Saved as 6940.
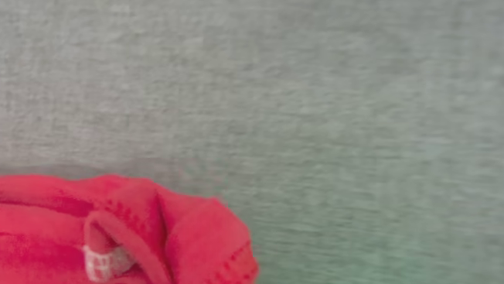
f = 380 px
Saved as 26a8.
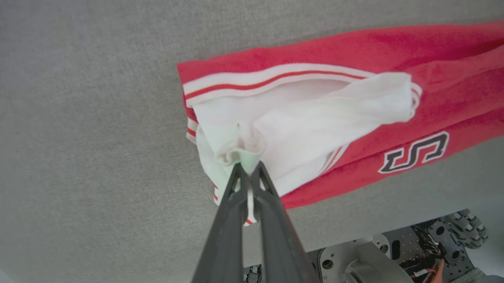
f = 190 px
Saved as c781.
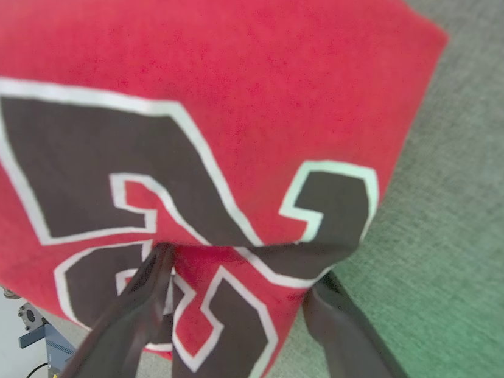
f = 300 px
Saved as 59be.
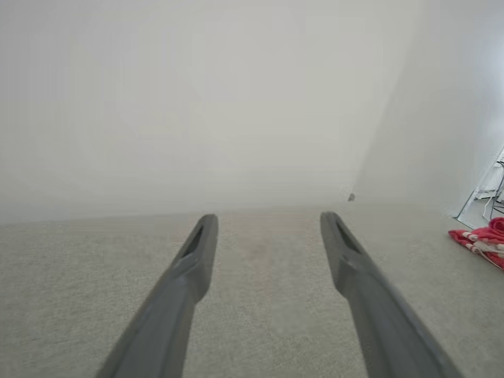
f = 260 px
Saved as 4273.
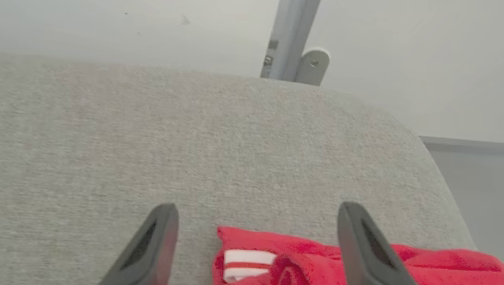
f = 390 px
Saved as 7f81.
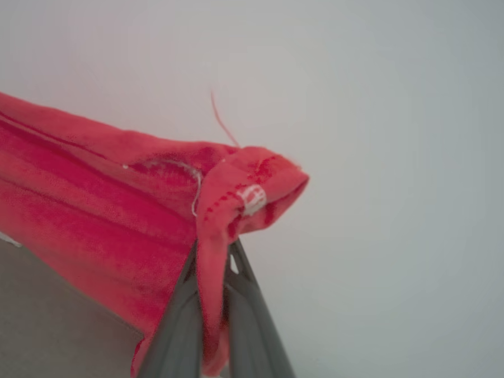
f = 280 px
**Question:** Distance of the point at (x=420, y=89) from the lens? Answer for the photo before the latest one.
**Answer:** Roughly 68.3 cm.

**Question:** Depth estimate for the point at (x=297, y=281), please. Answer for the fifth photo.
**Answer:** It's roughly 17.8 cm from the lens.

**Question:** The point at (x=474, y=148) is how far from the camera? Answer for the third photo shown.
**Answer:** The depth is 6.9 cm.

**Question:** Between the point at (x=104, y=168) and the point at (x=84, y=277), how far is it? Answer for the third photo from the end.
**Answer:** Approximately 24.4 cm.

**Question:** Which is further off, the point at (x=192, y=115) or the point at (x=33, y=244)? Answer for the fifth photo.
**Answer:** The point at (x=192, y=115), it's more distant.

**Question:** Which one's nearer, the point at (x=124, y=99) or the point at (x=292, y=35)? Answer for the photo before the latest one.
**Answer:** the point at (x=124, y=99)

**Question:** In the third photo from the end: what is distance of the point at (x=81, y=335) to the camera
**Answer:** Looks like 18.8 cm.

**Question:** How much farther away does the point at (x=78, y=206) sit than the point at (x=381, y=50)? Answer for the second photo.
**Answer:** By about 4.2 cm.

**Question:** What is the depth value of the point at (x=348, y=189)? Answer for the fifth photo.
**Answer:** About 31.6 cm from the camera.

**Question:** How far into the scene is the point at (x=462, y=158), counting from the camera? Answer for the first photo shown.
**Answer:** Around 10.8 cm.

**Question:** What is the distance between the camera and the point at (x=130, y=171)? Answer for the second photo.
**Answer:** 18.2 cm from the camera.

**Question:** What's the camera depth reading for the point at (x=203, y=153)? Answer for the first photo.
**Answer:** The camera is 11.0 cm from the point at (x=203, y=153).

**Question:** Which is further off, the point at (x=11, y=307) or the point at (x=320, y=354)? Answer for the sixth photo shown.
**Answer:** The point at (x=320, y=354) lies farther out.

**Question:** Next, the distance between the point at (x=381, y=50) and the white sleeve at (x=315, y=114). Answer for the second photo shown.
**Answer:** They're about 7.6 cm apart.

